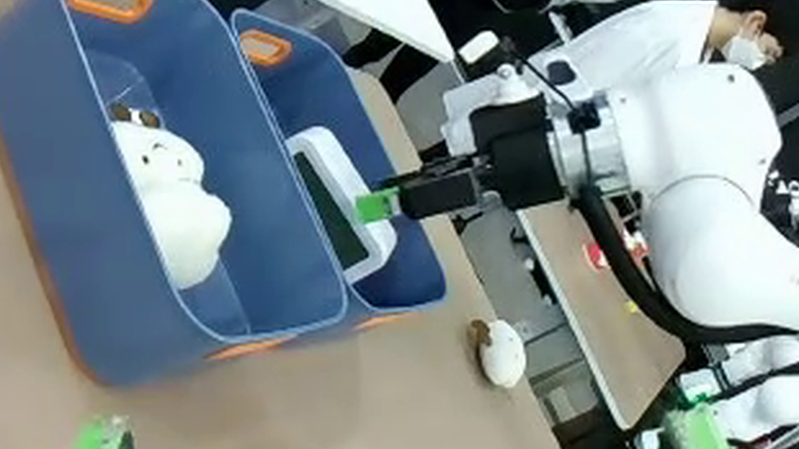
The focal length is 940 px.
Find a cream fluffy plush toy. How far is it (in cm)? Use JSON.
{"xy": [189, 223], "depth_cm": 60.2}
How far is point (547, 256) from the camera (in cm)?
211.3
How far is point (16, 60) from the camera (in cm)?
55.2
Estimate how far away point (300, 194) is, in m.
0.681
